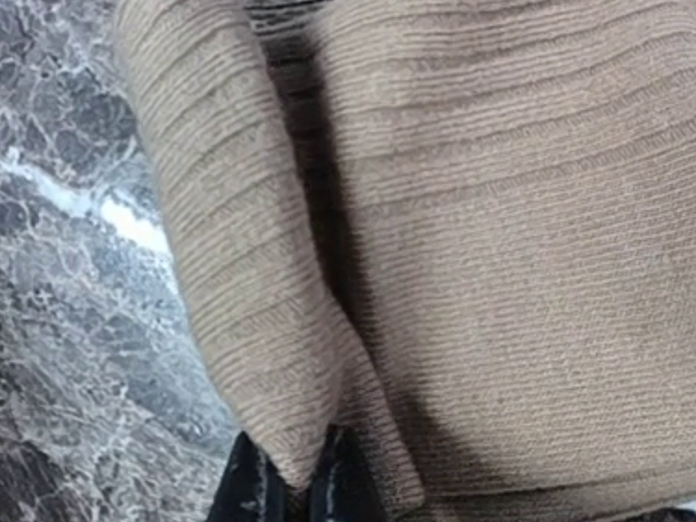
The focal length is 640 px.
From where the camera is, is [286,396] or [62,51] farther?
[62,51]

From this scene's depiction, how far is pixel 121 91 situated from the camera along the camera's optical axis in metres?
0.122

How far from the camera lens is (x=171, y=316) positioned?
11.4 cm

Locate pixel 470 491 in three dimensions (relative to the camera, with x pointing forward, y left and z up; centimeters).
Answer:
(8.7, -1.8, -3.3)

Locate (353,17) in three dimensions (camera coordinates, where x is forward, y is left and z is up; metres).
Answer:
(0.087, -0.001, 0.035)

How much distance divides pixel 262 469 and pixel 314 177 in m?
0.042

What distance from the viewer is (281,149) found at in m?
0.080

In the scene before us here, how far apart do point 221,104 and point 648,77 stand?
2.29 inches

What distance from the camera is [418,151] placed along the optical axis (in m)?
0.087

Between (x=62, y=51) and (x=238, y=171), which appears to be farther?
(x=62, y=51)

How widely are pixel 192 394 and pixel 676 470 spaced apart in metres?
0.082

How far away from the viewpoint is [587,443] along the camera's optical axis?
0.081 m

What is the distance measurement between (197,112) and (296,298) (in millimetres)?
28

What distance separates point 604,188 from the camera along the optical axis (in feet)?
0.266

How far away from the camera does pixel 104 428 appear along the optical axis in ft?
0.383

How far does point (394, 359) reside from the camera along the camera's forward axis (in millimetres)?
90

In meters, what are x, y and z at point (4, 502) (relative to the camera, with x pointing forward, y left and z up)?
(0.124, 0.078, -0.057)

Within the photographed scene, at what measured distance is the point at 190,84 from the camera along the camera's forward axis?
0.081 meters

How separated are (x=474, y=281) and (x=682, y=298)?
0.095 ft
